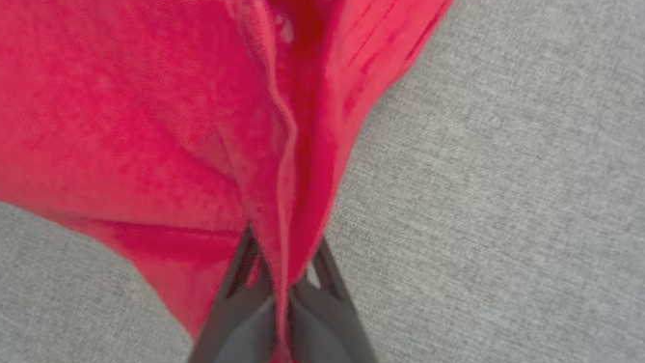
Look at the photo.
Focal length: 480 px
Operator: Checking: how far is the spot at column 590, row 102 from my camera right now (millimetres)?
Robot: 169
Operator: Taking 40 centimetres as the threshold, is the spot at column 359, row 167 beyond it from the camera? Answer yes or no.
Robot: No
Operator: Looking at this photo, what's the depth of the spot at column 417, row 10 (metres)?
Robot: 0.159
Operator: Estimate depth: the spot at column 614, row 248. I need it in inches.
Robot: 6.4
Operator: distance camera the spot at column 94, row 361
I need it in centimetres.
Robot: 15.5
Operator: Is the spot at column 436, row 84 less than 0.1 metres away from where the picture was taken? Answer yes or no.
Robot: No
